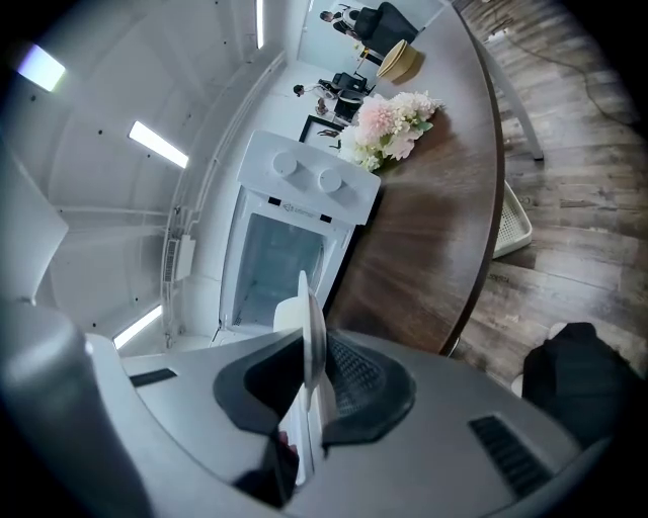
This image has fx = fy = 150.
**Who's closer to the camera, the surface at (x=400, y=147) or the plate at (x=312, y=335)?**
The plate at (x=312, y=335)

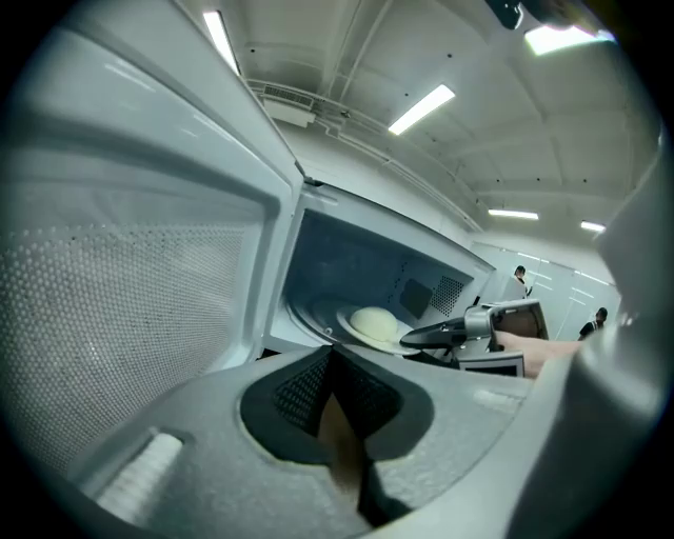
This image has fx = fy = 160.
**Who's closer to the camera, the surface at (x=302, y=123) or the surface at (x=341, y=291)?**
The surface at (x=341, y=291)

